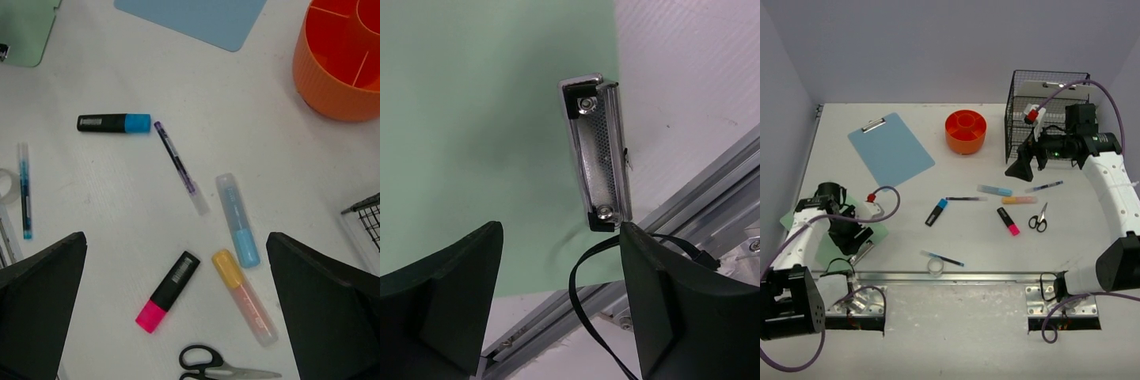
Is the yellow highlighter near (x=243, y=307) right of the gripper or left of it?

right

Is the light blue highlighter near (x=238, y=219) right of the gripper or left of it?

right

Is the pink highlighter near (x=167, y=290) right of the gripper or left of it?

left

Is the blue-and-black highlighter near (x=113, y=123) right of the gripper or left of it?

left

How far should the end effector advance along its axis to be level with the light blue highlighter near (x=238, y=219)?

around 5.8 inches

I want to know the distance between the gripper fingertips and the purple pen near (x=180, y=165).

around 10.5 inches

